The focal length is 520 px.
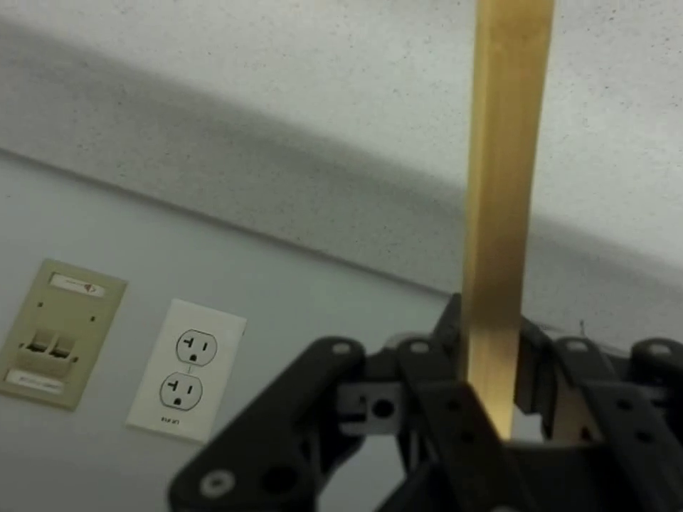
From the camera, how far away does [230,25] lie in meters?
0.39

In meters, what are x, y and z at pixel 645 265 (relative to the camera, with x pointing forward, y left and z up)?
(0.575, -0.346, -0.011)

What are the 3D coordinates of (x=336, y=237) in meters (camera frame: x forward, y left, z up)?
(0.512, 0.005, 0.018)

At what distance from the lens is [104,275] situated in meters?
0.47

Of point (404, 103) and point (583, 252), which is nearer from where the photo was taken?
point (404, 103)

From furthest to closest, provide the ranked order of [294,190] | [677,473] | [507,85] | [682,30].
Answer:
[294,190]
[682,30]
[507,85]
[677,473]

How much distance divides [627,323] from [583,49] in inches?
14.38

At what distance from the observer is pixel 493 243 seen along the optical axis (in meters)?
0.13

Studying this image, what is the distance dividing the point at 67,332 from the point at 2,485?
12.1cm

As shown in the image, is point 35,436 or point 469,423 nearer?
point 469,423

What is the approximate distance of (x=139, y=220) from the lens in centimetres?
48.4

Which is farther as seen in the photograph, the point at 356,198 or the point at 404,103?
the point at 356,198

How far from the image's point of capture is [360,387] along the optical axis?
0.12 meters

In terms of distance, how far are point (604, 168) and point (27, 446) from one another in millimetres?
520

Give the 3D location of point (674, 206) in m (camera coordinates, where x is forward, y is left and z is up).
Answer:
(0.462, -0.305, 0.045)

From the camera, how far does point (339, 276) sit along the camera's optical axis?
20.22 inches

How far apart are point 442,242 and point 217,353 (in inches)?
9.74

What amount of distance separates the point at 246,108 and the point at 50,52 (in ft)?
0.57

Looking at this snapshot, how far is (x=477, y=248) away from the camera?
0.13 meters

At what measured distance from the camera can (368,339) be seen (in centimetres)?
50.7

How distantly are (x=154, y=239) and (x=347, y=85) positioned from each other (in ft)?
0.72

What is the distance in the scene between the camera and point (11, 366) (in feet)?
1.43

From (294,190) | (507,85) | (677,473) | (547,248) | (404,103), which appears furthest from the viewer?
(547,248)
